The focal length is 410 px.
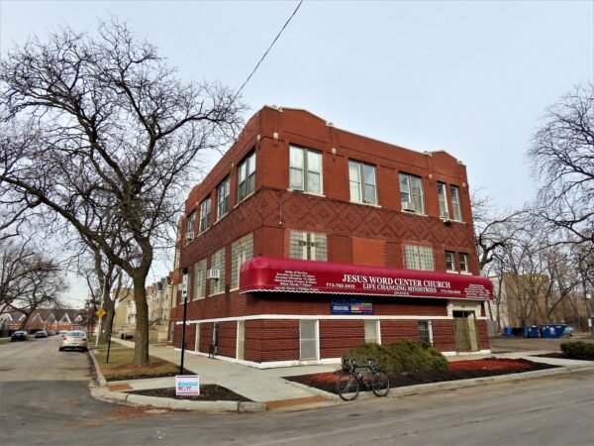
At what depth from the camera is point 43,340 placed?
65.9 meters

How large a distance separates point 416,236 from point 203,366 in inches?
498

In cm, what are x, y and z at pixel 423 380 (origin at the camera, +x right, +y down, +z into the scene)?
(387, 481, 1246)

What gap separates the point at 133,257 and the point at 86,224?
3229mm

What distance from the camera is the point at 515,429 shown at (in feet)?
23.5

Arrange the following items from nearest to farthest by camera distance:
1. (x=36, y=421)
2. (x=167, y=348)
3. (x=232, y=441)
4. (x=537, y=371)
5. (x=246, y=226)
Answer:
1. (x=232, y=441)
2. (x=36, y=421)
3. (x=537, y=371)
4. (x=246, y=226)
5. (x=167, y=348)

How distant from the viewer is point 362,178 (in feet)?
69.5

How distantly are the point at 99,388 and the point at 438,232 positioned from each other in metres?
18.2

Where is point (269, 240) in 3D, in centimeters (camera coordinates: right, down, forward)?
(-116, 74, 1736)

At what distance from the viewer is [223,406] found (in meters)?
9.61

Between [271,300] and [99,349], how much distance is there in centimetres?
2184

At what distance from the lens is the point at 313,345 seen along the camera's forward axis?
56.7 ft

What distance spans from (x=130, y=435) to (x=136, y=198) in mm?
11409

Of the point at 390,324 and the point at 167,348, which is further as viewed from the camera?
the point at 167,348

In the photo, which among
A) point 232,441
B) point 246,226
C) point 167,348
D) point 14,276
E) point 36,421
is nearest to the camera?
point 232,441

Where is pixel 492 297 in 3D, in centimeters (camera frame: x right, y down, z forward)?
(1098, 420, 2281)

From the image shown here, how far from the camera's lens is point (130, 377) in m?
13.8

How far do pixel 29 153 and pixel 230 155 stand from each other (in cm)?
993

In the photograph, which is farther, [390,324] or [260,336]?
[390,324]

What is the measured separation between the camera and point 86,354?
1211 inches

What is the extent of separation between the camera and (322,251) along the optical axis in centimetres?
1867

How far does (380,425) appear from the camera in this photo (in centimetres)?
773

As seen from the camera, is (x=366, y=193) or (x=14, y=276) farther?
(x=14, y=276)
